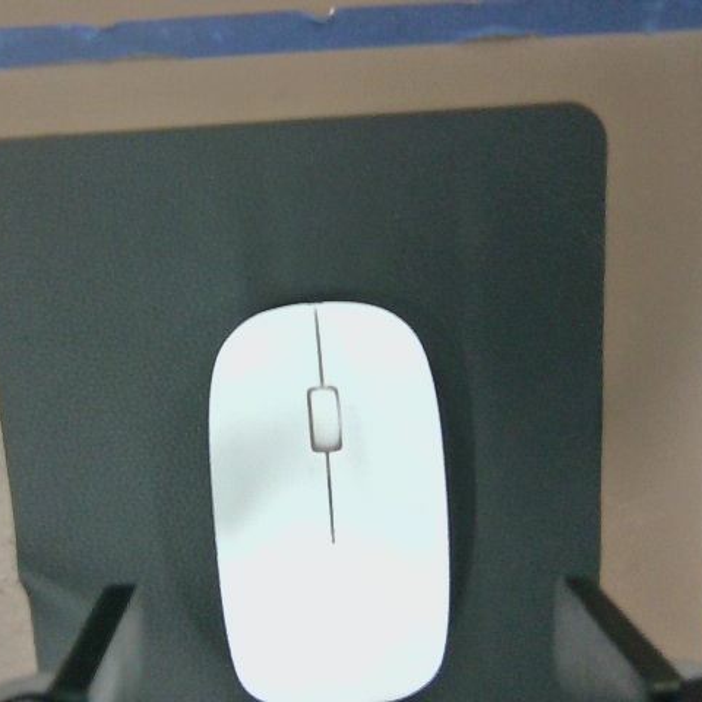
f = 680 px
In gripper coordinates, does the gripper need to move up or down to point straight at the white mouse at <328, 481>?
In the gripper's frame, pointing straight at the white mouse at <328, 481> requires the gripper to move up.

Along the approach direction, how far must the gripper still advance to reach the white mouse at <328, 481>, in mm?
The forward distance from the fingertips along the gripper's pointing direction to the white mouse at <328, 481> is 8 millimeters.

